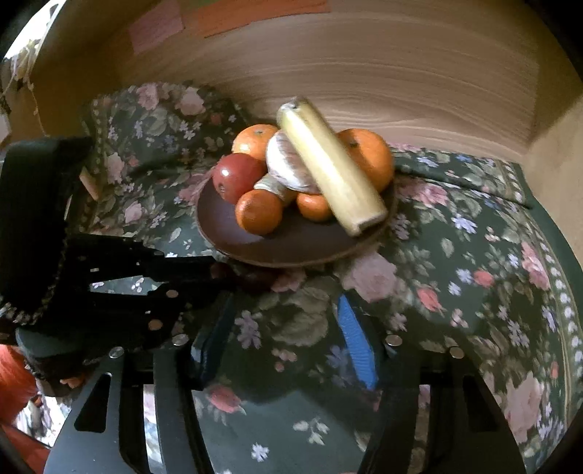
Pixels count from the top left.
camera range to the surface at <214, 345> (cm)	8
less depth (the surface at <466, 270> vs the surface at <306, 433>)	surface at <306, 433>
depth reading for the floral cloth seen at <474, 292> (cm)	12
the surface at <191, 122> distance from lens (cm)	27
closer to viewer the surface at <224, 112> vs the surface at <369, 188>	surface at <369, 188>
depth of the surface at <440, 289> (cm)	13
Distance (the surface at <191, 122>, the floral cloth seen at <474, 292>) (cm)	38
